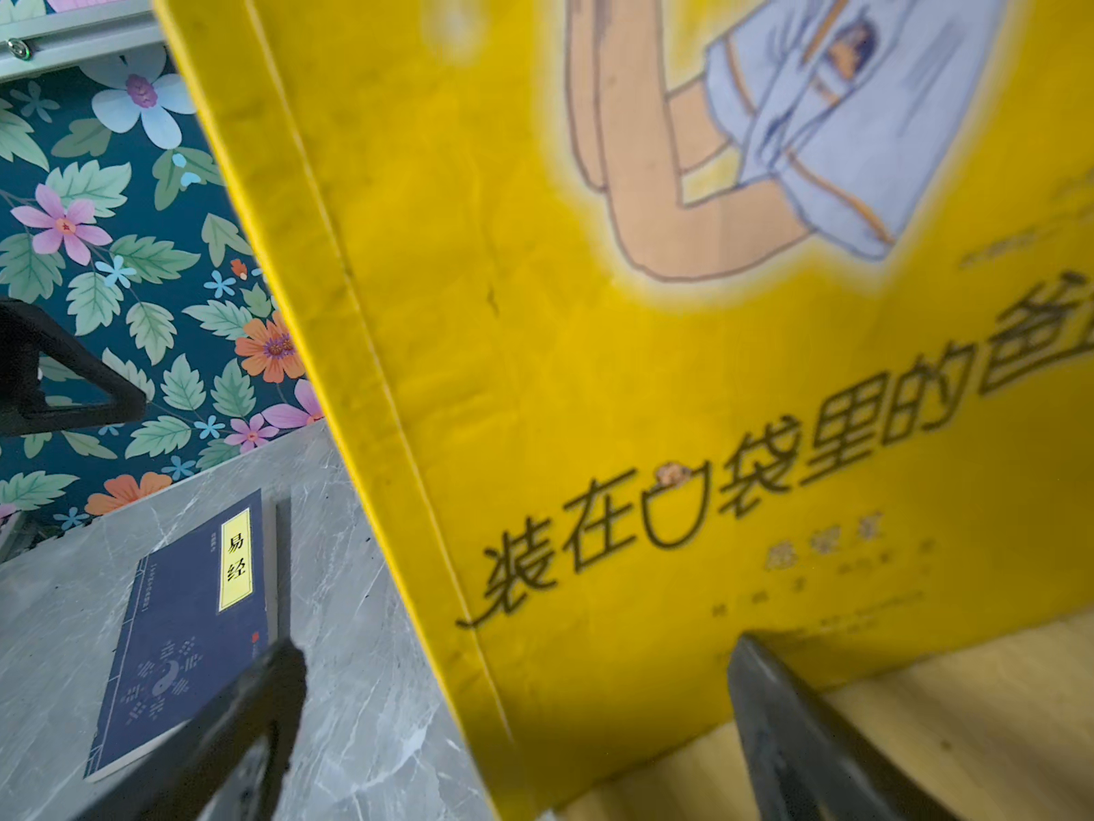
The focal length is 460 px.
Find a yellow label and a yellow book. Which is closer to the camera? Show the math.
Yellow label: pixel (236, 531), depth ≈ 44.2 cm
Yellow book: pixel (701, 275), depth ≈ 6.5 cm
Comparison: 6.5 < 44.2
Closer: yellow book
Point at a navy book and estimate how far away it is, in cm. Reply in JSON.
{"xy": [200, 614], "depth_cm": 39.1}
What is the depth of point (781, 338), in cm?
7.1
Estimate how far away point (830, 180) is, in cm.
6.3
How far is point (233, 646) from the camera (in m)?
0.362
